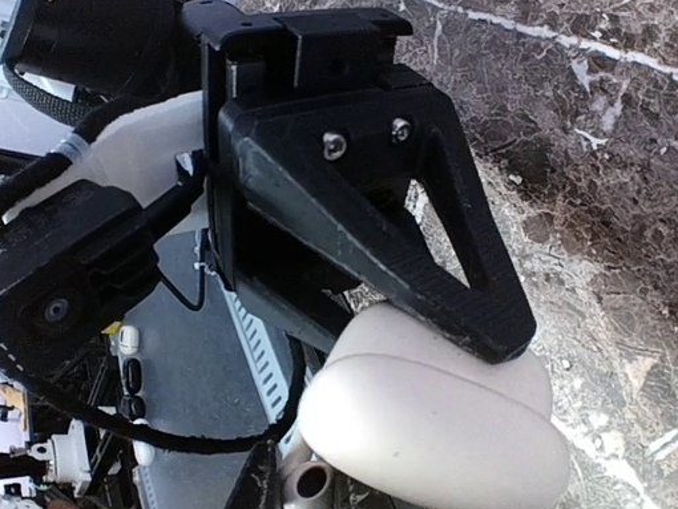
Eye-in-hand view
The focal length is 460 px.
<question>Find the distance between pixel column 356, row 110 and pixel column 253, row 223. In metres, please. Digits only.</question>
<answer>0.044</answer>
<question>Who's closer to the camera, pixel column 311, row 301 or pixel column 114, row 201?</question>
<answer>pixel column 114, row 201</answer>
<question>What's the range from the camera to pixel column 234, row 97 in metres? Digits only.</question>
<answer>0.109</answer>
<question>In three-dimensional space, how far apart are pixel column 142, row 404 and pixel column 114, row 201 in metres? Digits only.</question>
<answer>0.575</answer>
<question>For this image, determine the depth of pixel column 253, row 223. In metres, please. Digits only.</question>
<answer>0.128</answer>
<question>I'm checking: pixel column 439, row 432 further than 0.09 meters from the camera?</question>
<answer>No</answer>
